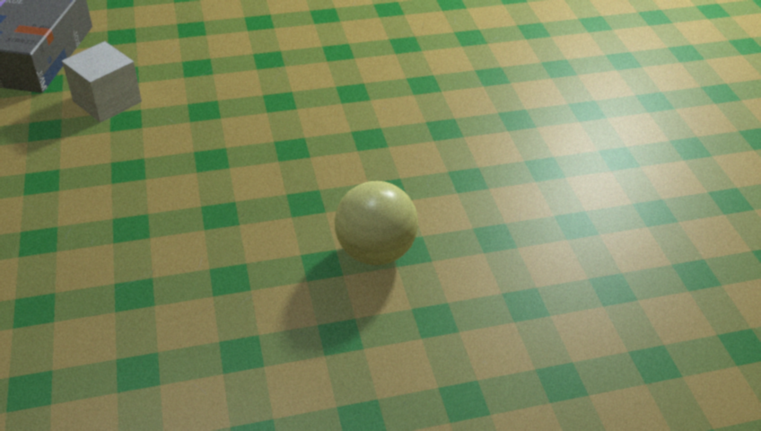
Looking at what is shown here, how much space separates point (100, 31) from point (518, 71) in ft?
0.88

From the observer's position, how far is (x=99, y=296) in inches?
15.56

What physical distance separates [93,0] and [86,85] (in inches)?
5.26

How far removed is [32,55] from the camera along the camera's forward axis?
0.49 metres

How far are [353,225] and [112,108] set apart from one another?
0.600 ft

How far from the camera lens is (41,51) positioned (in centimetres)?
49.5

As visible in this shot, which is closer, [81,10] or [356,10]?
[81,10]

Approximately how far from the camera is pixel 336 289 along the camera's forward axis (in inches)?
15.85

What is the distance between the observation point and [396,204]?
0.39m

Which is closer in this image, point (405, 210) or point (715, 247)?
point (405, 210)

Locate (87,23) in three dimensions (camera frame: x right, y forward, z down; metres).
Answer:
(-0.187, 0.547, -0.122)

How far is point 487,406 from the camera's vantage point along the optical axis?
35.9 cm

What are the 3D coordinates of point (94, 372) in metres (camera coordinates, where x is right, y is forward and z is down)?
(-0.122, 0.366, 0.067)

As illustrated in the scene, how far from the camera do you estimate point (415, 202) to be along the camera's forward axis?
0.45m

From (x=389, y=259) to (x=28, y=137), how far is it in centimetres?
22.3

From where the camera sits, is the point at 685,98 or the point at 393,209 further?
the point at 685,98

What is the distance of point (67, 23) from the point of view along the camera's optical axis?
0.52m
